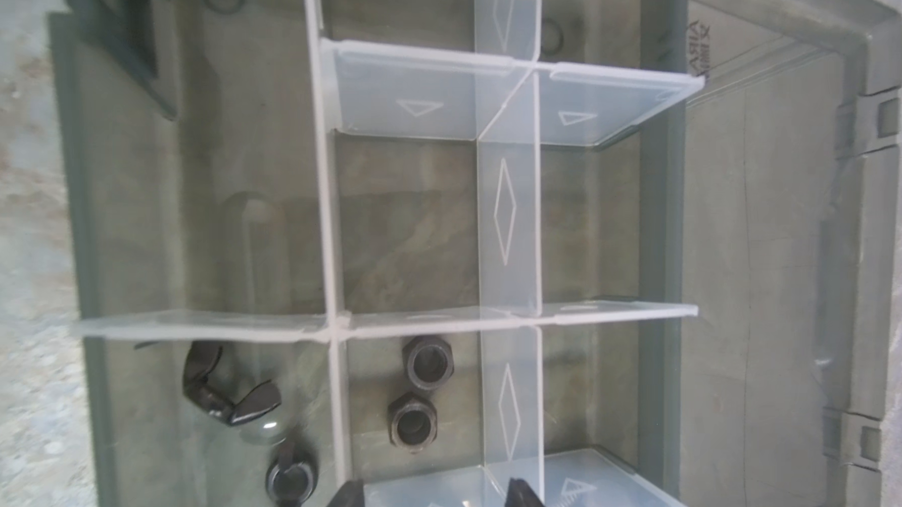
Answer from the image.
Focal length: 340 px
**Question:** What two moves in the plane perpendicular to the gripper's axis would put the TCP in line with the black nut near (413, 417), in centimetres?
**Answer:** left 0.9 cm, down 2.4 cm

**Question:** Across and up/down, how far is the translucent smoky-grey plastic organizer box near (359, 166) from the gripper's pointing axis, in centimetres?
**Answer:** left 3.2 cm, up 7.1 cm

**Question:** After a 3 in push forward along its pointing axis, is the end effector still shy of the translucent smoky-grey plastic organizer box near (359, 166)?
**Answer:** yep

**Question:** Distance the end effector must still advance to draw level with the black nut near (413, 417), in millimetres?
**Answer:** about 53 mm

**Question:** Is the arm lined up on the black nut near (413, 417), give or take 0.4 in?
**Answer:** nope

